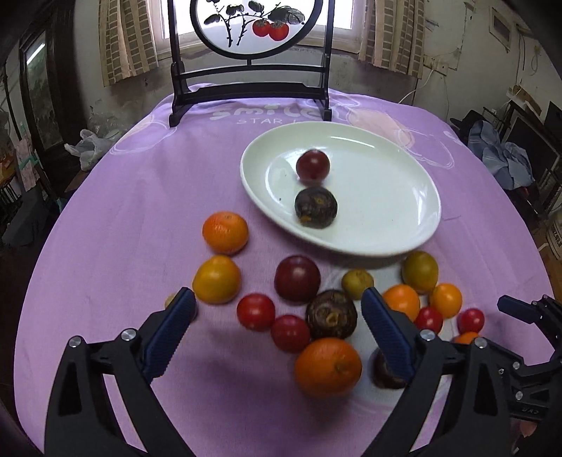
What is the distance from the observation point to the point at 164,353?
0.069 m

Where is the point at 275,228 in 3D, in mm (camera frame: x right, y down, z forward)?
(-2, -4, 224)

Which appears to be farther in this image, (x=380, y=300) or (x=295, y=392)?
(x=295, y=392)

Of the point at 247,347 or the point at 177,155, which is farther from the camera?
the point at 177,155

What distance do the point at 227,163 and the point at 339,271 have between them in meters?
0.210

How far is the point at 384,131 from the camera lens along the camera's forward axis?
382 mm

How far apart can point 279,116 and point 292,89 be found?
0.104 metres

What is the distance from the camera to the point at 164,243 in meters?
0.206

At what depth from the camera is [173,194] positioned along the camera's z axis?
0.823ft

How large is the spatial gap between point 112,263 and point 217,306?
136 mm

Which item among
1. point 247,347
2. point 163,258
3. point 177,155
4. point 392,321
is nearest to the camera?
point 392,321

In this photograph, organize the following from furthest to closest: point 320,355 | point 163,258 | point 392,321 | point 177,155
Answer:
1. point 177,155
2. point 163,258
3. point 320,355
4. point 392,321

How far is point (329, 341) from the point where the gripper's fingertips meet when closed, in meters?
0.052

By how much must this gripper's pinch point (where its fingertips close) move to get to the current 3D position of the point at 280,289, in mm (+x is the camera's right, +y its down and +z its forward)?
(3, 10, 31)

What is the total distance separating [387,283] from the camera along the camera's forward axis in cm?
18.5

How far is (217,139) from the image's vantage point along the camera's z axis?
332 millimetres

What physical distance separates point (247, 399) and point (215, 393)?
25 millimetres

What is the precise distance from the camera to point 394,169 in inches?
11.26

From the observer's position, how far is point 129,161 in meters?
0.296

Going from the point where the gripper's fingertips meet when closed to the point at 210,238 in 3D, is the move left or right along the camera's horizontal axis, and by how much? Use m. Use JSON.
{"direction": "left", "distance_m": 0.059}

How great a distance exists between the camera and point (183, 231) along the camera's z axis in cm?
21.7

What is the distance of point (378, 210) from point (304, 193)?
0.096 metres

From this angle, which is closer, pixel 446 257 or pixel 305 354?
pixel 305 354

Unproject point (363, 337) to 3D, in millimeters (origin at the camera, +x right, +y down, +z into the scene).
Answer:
(71, 88, 154)

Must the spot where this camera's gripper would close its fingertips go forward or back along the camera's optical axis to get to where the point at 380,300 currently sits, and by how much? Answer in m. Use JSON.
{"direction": "back", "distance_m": 0.037}

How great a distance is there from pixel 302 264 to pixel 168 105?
576 millimetres

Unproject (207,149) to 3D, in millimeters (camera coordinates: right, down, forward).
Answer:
(-112, -131, 314)
